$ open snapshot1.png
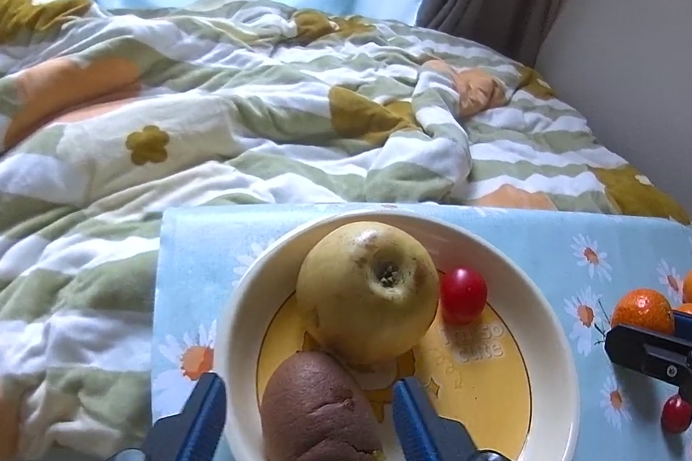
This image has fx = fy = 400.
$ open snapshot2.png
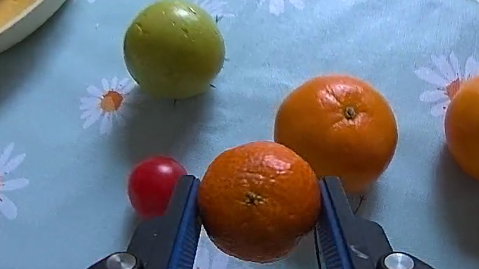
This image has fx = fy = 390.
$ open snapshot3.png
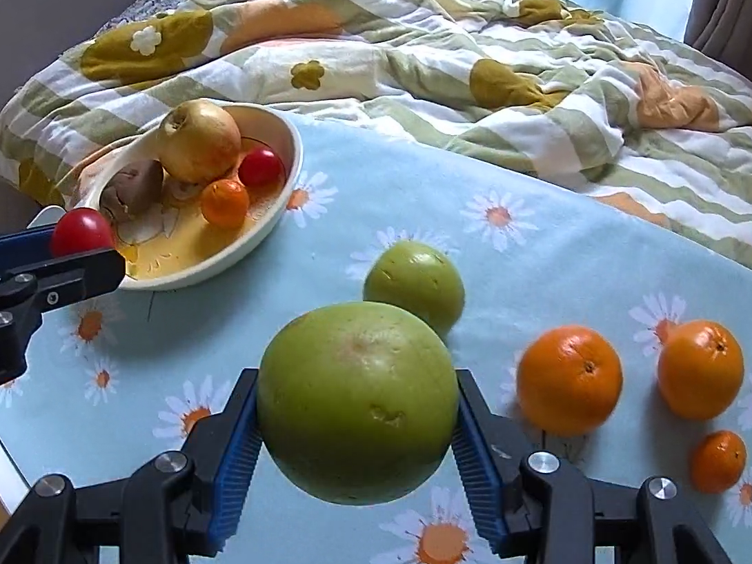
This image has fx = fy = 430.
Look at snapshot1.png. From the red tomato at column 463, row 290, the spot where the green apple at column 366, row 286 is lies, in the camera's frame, 6.5cm left, 0.3cm up and 4.9cm back.
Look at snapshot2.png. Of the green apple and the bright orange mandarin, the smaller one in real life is the bright orange mandarin.
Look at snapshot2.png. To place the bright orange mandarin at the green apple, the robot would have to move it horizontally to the left in the image.
